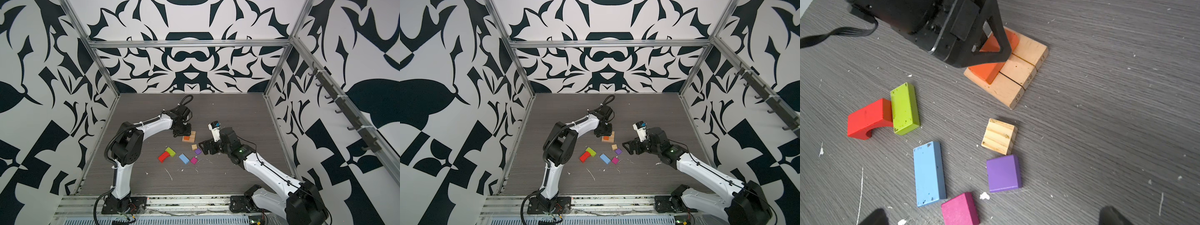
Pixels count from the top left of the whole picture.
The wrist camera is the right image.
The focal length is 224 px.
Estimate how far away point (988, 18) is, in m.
0.199
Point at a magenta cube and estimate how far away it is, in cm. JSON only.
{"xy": [959, 214], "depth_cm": 21.8}
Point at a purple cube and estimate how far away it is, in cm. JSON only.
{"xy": [1003, 172], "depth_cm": 21.5}
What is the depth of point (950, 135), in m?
0.269
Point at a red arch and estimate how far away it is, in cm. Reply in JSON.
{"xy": [868, 120], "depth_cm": 28.9}
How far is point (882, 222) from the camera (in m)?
0.087
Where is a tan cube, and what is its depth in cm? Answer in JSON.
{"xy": [999, 135], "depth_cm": 23.1}
